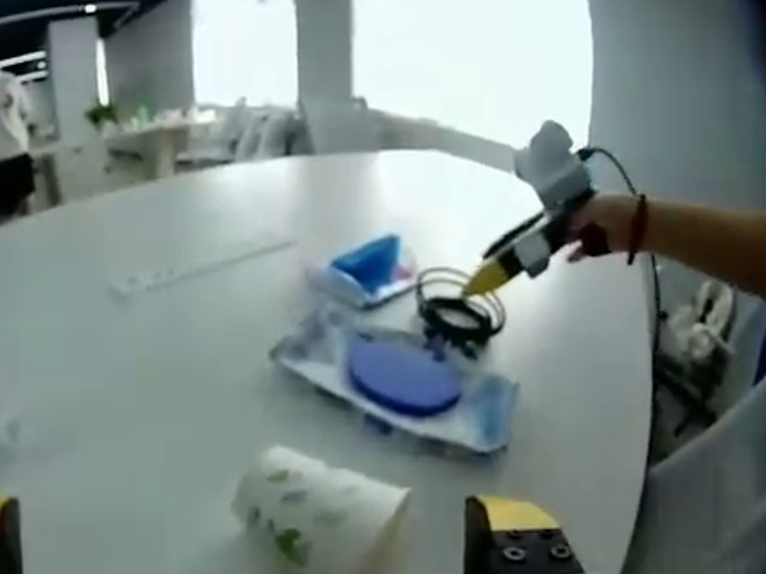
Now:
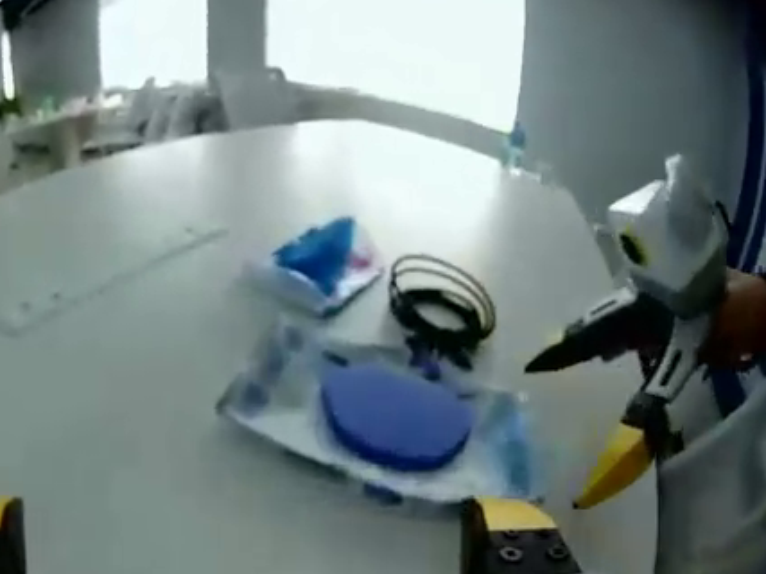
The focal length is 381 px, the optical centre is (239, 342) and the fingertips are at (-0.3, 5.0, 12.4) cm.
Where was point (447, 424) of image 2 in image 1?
[441, 388]
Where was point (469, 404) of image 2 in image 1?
[464, 379]
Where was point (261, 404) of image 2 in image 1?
[303, 357]
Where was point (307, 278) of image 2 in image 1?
[354, 279]
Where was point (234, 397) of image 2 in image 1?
[283, 349]
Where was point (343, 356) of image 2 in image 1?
[370, 335]
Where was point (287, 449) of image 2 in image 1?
[317, 385]
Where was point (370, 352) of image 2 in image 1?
[393, 335]
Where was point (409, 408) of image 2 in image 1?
[413, 374]
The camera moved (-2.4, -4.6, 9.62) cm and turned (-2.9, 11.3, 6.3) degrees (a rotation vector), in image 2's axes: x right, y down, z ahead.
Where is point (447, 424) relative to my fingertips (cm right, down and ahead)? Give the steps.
Match in image 1: (441, 388)
Lens distortion: large, but it mostly cancels out here
With the camera's turn undone = (441, 388) rotated by (2.9, -11.3, -6.3) degrees = (355, 349)
Parallax in x = 355 - 447 = -92 px
Pixels from centre = 355 - 239 = 116 px
Depth = (focal length * move right - pixels from centre * move ahead) / parallax = (381 * (-2.4) - 116 * 9.62) / (-92) = (-914.4 - 1115.92) / (-92) = -2030.32 / (-92) = 22.1 cm
Right of the camera: about 13.8 cm
Down from the camera: about 5.4 cm
From the fingertips = (right, down, depth) - fingertips = (13.8, 5.4, 22.1) - (-0.3, 5.0, 12.4) = (14.1, 0.4, 9.7) cm
Between the fingers? no
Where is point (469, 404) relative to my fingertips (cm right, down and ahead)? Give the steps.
Match in image 1: (464, 379)
Lens distortion: large, but it mostly cancels out here
With the camera's turn undone = (464, 379) rotated by (2.9, -11.3, -6.3) degrees = (373, 338)
Parallax in x = 373 - 469 = -96 px
Pixels from centre = 373 - 239 = 134 px
Depth = (focal length * move right - pixels from centre * move ahead) / parallax = (381 * (-2.4) - 134 * 9.62) / (-96) = (-914.4 - 1289.08) / (-96) = -2203.48 / (-96) = 23.0 cm
Right of the camera: about 16.2 cm
Down from the camera: about 4.3 cm
From the fingertips = (right, down, depth) - fingertips = (16.2, 4.3, 23.0) - (-0.3, 5.0, 12.4) = (16.5, -0.7, 10.6) cm
Between the fingers? no
